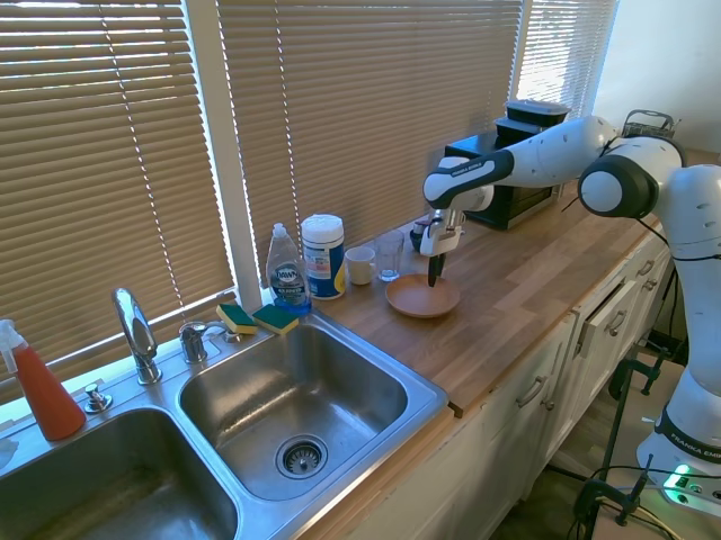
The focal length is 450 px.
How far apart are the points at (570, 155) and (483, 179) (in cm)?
17.6
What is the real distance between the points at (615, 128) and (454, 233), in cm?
52.5
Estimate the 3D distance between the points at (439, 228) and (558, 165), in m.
0.362
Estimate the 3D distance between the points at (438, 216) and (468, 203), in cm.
11.8
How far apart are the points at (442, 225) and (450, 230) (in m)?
0.030
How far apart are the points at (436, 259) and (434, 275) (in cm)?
4.7
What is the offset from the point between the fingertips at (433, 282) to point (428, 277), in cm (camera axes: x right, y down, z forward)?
-1.6, -1.6, -2.4
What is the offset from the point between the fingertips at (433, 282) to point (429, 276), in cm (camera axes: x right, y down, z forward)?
-1.4, -1.9, -2.7
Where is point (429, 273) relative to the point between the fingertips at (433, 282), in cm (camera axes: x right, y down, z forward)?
-1.4, -2.5, -3.0
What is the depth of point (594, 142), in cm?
79.4
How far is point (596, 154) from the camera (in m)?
0.802
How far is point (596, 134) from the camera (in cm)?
79.2
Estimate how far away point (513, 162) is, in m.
0.904
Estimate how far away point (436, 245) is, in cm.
116.7
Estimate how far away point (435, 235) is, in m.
1.144
